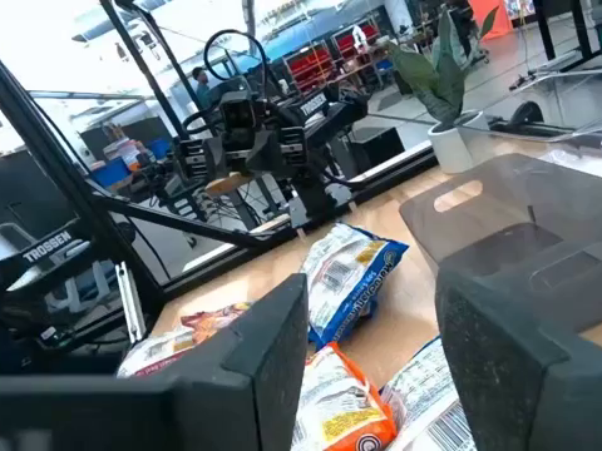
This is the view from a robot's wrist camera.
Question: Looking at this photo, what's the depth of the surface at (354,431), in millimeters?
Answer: Around 253 mm.

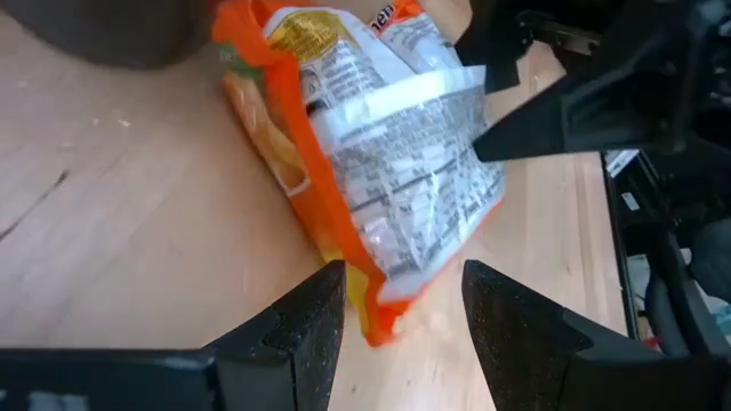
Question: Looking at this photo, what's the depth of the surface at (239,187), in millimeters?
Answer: Around 121 mm.

